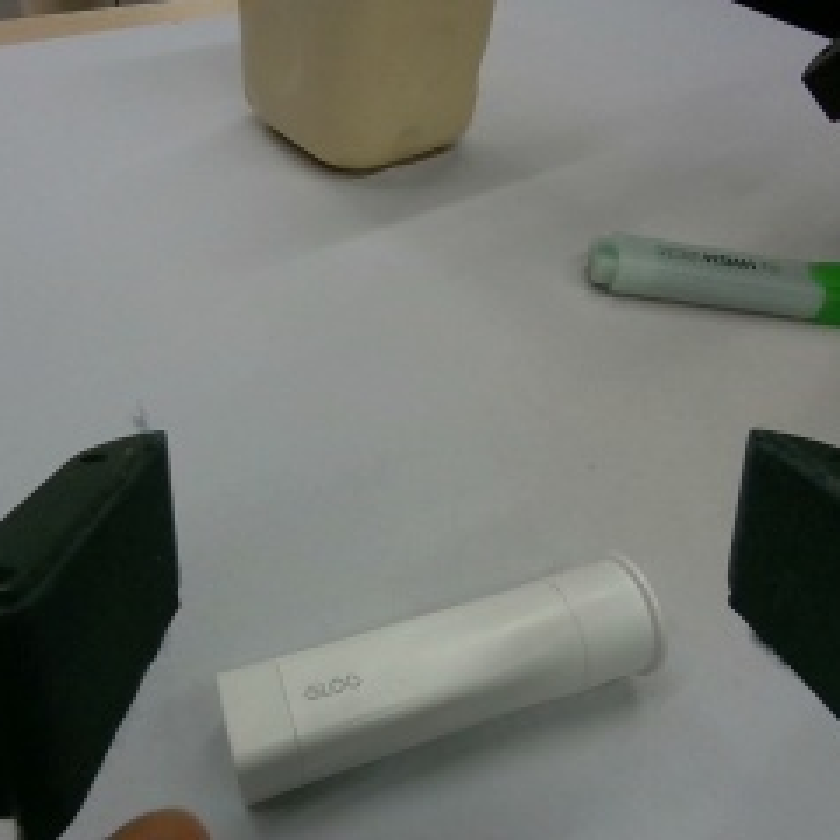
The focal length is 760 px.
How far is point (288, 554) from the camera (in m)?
0.181
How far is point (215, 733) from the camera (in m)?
0.149
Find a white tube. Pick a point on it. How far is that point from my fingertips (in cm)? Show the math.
Where the fingertips would meet: pixel (464, 463), depth ≈ 11.2 cm
White tube: pixel (442, 677), depth ≈ 14.0 cm
Ahead = object depth − fingertip depth = 14.0 − 11.2 = 2.8 cm
Right of the fingertips ≈ -0.1 cm
Down from the fingertips ≈ 4.1 cm
Distance = √(ahead² + right² + down²) = √(2.8² + (-0.1)² + 4.1²) = 5.0 cm
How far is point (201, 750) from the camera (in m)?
0.146
